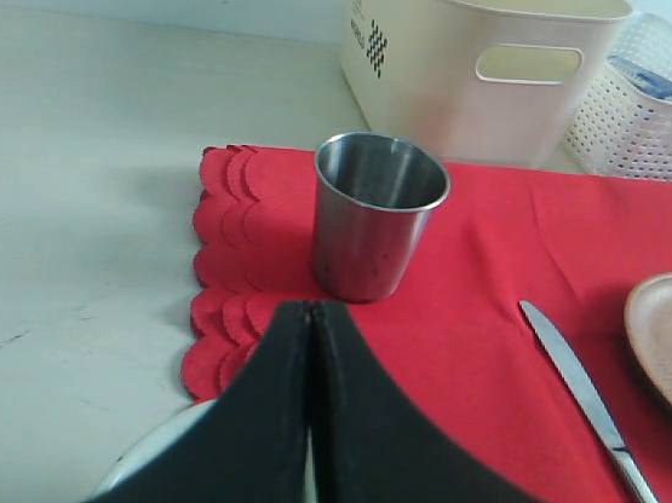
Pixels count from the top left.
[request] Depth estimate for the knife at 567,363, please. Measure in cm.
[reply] about 34.1 cm
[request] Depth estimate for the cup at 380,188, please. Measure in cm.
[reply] about 36.2 cm
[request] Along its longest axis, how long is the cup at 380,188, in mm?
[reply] about 97 mm
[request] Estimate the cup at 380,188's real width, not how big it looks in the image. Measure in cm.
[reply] about 6.2 cm
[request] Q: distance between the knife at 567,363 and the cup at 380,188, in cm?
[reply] about 14.5 cm
